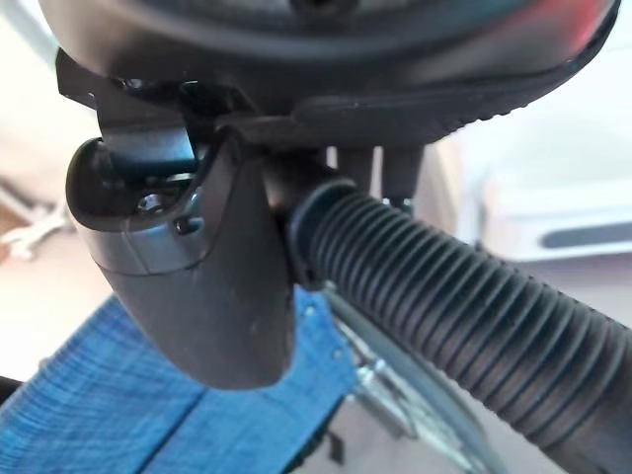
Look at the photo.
Is the surface at (208, 364) farther from the camera than the surface at (101, 460), or is it the other way around?
My answer is the surface at (101, 460).

How far is the surface at (214, 292) from me, looking through this camera?
2.5 inches.

Tell me how far it is between the surface at (208, 364) and the surface at (239, 249).
My estimate is 1.4 inches.

The surface at (177, 328) to the surface at (214, 292), how far?
0.6 inches or so.

Give me the range from the camera to the surface at (351, 128).
Maybe 2.4 inches.

